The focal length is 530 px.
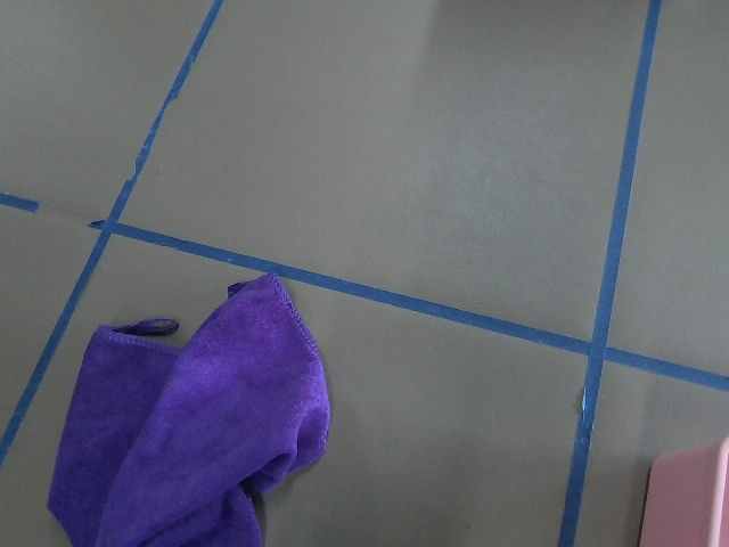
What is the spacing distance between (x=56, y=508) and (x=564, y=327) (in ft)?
1.26

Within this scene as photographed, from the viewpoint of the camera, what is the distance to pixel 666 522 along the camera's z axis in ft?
1.00

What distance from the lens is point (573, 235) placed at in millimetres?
409

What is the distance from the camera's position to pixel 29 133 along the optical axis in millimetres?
488

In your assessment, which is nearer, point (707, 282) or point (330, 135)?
point (707, 282)

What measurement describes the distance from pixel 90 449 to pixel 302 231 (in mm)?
223

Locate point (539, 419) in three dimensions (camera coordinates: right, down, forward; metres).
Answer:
(0.121, 0.103, 0.367)

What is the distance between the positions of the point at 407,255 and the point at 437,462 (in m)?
0.15

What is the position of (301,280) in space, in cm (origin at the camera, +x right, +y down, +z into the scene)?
(-5.1, 0.7, 41.8)

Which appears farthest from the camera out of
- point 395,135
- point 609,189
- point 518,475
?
point 395,135

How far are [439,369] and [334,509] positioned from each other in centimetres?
12.1

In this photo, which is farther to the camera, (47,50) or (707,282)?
(47,50)

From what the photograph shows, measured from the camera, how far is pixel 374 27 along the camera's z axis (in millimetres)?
493

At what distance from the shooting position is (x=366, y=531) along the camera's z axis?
1.164 ft

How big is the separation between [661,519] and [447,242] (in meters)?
0.23

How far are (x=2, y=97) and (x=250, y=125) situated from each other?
253 mm

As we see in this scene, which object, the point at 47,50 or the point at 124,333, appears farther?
the point at 47,50

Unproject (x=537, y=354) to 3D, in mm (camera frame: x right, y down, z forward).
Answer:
(124, 60, 382)

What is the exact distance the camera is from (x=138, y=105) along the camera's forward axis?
488mm

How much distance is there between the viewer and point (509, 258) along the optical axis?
0.41m

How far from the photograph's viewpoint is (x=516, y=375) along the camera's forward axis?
37.8cm

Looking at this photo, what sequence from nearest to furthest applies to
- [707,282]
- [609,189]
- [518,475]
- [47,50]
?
[518,475]
[707,282]
[609,189]
[47,50]

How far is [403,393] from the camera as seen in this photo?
1.253ft
